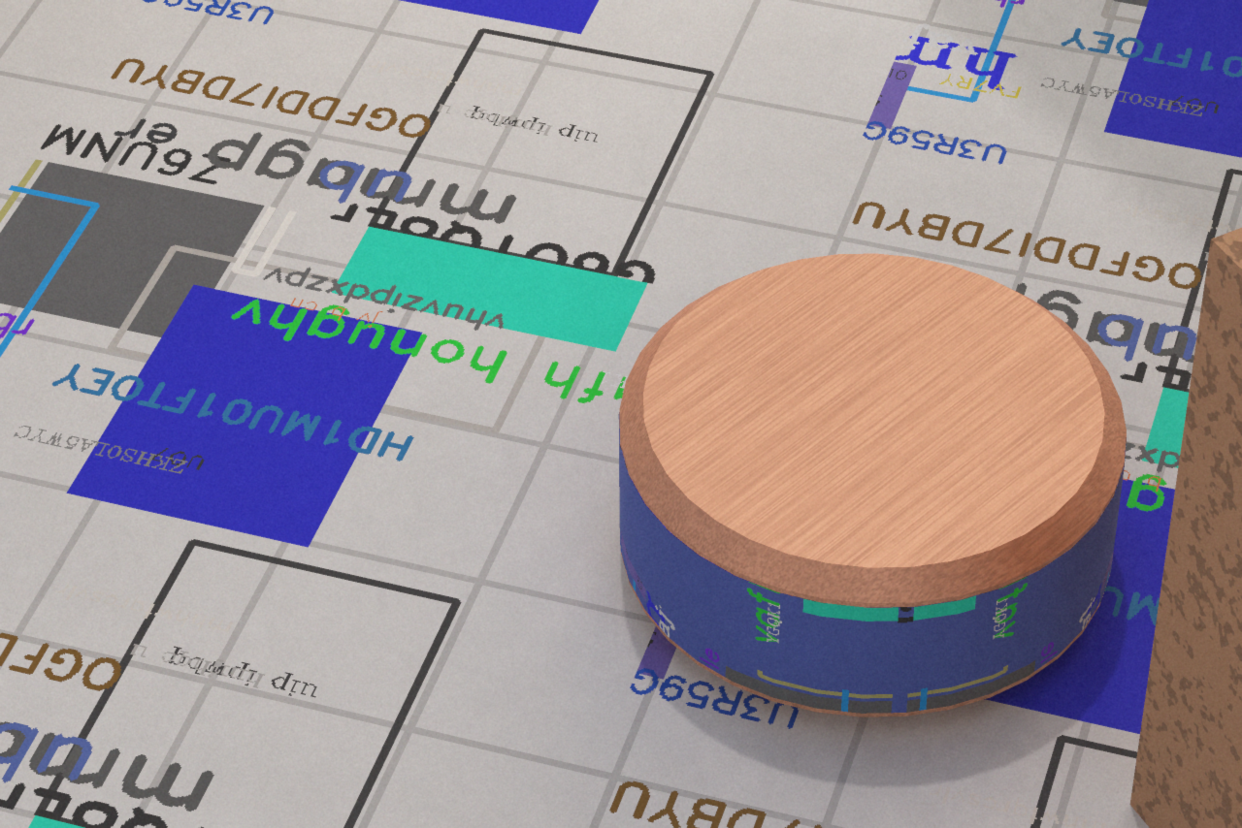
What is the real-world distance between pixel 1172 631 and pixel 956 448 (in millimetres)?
59

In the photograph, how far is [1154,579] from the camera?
2.001 feet

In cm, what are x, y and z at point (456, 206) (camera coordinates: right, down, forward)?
(-3.2, -4.0, 68.4)

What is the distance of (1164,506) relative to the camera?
62.3 centimetres

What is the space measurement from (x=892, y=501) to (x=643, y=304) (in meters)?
0.103

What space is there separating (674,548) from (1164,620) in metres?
0.083

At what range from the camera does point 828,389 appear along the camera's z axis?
1.949 feet

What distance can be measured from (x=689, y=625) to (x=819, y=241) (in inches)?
4.55

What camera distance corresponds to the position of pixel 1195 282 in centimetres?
66.7

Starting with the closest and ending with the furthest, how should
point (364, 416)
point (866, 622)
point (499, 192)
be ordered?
point (866, 622)
point (364, 416)
point (499, 192)

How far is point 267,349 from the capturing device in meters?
0.654

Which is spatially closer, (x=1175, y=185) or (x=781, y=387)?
(x=781, y=387)

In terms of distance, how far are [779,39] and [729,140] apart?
3.5 cm

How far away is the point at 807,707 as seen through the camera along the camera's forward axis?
0.582 meters

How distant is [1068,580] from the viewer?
0.579 m

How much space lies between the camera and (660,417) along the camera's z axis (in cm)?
58.9

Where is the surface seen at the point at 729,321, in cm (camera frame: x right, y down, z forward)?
(1.9, -1.6, 60.7)

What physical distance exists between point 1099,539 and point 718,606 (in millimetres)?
64

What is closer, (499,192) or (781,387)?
(781,387)

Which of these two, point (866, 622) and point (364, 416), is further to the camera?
point (364, 416)

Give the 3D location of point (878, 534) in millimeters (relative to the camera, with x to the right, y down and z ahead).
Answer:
(41, 19, 569)

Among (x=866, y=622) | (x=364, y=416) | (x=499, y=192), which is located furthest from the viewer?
(x=499, y=192)

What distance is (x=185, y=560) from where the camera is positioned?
2.015 feet
